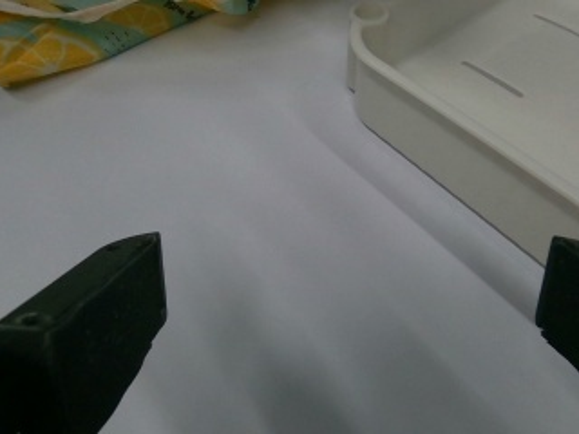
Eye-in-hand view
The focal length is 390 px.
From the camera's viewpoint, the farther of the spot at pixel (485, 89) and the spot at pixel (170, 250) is the spot at pixel (485, 89).
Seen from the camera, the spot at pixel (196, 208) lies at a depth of 6 in.
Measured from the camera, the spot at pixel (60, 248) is 6 in away.
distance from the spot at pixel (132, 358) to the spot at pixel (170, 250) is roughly 3 in
